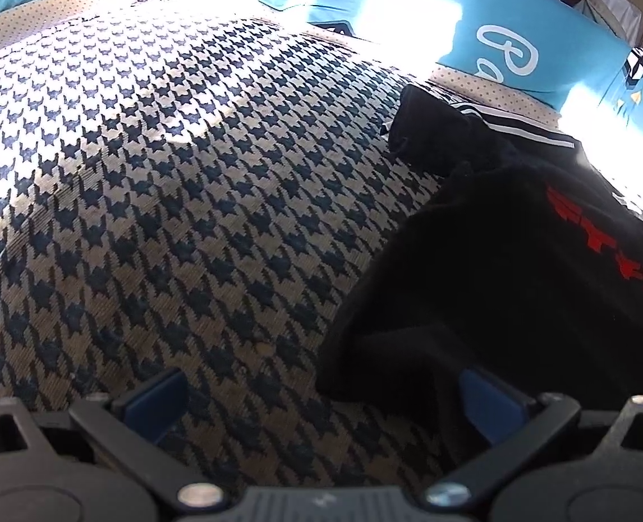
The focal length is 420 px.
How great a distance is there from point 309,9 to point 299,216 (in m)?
0.354

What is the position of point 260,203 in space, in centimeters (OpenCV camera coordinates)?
(-3.6, -3.4, 24.8)

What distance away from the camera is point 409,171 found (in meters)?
0.317

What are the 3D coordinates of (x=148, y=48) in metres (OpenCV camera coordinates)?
(-0.172, -0.213, 0.353)

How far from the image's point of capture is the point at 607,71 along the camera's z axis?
1.323 feet

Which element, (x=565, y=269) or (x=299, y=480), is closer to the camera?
(x=299, y=480)

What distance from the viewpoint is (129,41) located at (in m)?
0.356

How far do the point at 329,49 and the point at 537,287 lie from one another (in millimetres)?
356

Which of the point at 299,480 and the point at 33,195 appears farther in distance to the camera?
the point at 33,195

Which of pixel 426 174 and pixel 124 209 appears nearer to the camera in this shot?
pixel 124 209

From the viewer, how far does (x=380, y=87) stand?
40.2 centimetres

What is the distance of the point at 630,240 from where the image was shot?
1.069 ft

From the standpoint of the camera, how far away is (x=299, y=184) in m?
0.274

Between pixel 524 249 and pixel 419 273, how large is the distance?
0.335 ft

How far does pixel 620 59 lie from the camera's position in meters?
0.393

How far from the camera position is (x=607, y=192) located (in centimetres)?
36.6

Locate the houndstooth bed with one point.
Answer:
(135,202)

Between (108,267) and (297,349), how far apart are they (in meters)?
0.101
